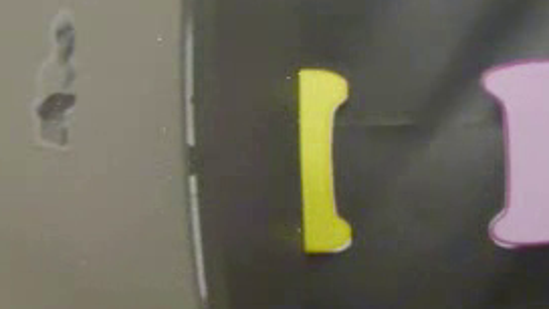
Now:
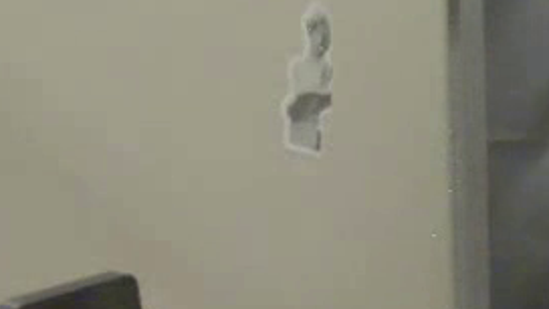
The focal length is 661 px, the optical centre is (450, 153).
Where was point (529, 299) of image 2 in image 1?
[417, 288]
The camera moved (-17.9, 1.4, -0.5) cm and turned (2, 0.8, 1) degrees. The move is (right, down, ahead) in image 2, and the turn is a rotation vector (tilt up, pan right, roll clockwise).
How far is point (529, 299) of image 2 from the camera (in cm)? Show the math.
Same point in image 1: (417, 288)
Lens distortion: too large to triangulate
Estimated depth ~ 97.3 cm
